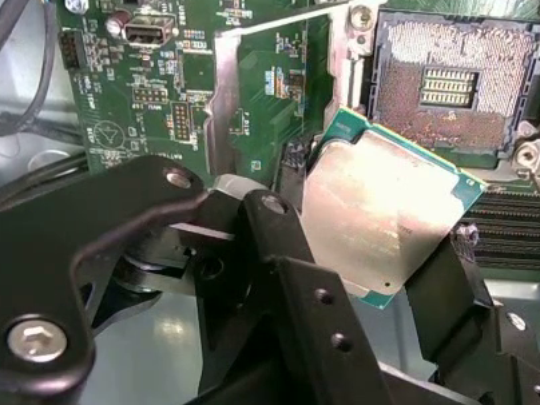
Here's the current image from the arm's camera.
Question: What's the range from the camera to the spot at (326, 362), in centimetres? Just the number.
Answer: 7.4

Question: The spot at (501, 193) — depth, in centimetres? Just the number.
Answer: 21.5

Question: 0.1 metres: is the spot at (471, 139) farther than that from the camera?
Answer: yep

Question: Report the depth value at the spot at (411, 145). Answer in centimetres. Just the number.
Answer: 13.5

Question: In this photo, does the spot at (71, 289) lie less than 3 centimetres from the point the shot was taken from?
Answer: nope

